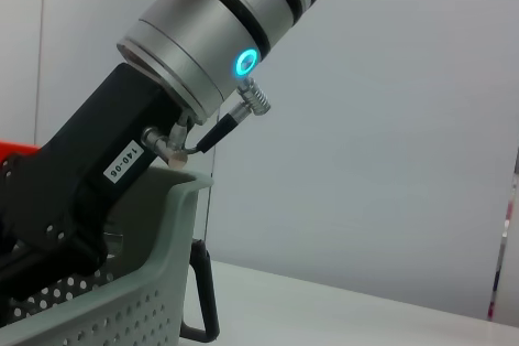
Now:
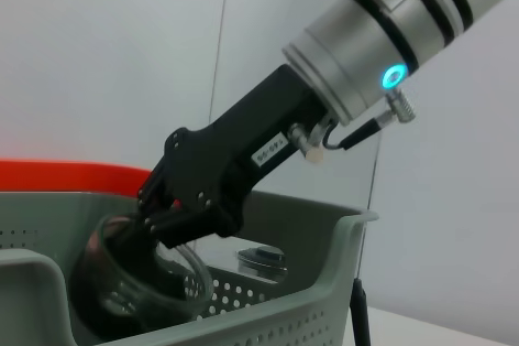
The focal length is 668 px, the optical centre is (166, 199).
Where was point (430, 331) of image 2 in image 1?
[273, 282]
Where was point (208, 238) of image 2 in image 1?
hidden
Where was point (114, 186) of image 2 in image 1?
out of view
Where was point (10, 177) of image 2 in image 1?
out of view
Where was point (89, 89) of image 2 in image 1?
out of view
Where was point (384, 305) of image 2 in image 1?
[230, 259]
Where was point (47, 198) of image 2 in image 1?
out of view
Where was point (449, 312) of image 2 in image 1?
[290, 262]
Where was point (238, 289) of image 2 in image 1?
hidden
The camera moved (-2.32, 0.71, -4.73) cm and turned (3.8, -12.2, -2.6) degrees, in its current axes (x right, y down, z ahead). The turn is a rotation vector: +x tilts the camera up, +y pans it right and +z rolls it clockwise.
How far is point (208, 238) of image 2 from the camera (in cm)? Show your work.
Same point in image 1: hidden, so can't triangulate
Depth by eye ≈ 73.2 cm
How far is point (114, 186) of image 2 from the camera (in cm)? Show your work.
Same point in image 1: out of view, so can't triangulate
Depth by eye ≈ 54.7 cm
